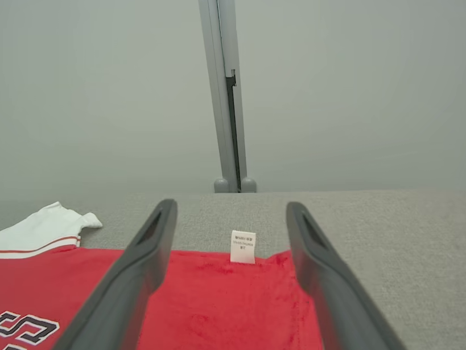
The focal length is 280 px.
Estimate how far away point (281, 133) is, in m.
0.636
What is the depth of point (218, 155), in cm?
68.6
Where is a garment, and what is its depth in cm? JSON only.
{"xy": [229, 346], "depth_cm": 20.4}
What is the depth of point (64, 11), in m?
0.559
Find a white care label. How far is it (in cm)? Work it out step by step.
Position in the image: (242, 238)
Edge pixels: (242, 262), (243, 231)
Span in pixels = √((243 - 242)² + (262 - 231)²) = 31 px
Real span ≈ 3.1 cm
Depth = focal length × real span / span in pixels = 280 × 3.1 / 31 = 28.0 cm
